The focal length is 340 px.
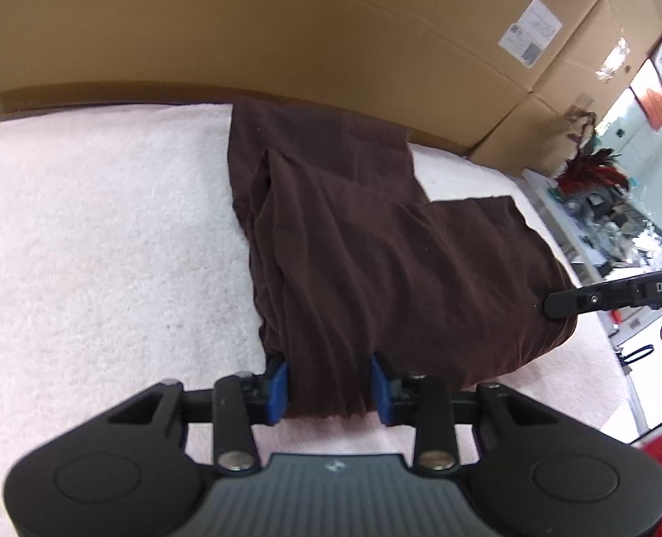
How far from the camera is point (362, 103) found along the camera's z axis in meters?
0.377

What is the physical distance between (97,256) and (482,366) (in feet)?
0.829

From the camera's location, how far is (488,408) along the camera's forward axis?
0.258ft

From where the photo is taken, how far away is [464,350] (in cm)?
19.1

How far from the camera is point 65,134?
224mm

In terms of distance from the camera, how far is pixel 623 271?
50.2 centimetres

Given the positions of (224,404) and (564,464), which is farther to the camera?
(224,404)

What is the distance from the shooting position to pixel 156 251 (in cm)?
20.1

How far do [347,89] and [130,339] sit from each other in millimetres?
333

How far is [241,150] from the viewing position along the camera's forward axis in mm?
252

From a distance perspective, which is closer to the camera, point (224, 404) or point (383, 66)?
point (224, 404)

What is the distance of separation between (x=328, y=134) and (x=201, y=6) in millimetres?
177

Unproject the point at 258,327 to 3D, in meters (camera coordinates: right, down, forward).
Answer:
(-0.043, 0.035, 0.199)

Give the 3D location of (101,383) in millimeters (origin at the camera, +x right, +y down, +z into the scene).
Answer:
(-120, 59, 142)

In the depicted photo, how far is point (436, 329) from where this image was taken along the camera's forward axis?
19.0cm

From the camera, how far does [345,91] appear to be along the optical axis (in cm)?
35.6

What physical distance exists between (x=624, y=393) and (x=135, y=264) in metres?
0.559

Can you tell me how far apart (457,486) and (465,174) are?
461mm

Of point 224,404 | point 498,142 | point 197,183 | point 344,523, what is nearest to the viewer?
point 344,523

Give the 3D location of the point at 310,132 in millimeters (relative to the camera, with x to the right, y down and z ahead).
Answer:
(-16, -109, 261)

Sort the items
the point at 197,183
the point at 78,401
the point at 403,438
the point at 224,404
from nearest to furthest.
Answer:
the point at 224,404 < the point at 78,401 < the point at 403,438 < the point at 197,183

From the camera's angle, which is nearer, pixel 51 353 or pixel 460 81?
pixel 51 353
